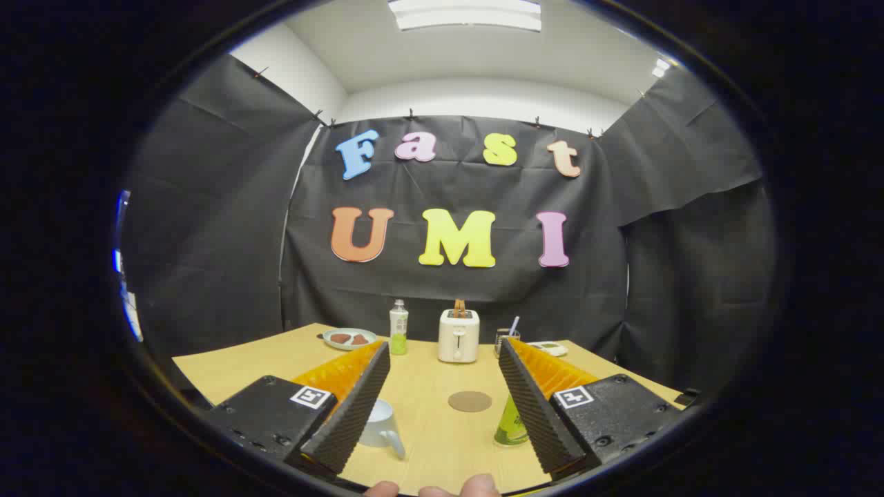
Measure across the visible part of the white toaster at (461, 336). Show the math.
True size: about 12.0 cm
Edges: (439, 335), (479, 337)
Size in pixels = sqrt((479 - 439)^2 + (337 - 335)^2) = 40 px
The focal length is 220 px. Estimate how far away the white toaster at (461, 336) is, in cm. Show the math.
Distance = focal length * true size / size in pixels = 220 * 12.0 / 40 = 66.0 cm
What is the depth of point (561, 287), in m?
0.903
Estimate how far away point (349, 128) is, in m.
1.090
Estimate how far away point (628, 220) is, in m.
0.846
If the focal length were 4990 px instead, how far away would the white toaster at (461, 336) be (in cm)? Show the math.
Distance = focal length * true size / size in pixels = 4990 * 12.0 / 40 = 1497.0 cm
